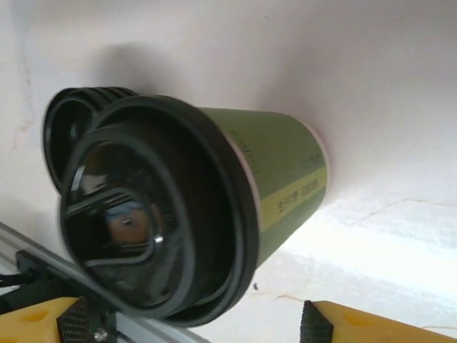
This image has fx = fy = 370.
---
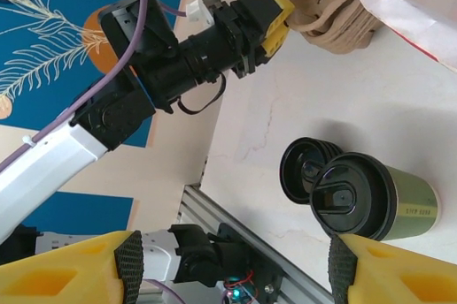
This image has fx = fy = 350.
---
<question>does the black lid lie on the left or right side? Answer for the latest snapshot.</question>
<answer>right</answer>
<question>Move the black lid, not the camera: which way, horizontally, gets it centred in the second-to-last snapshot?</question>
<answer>right</answer>
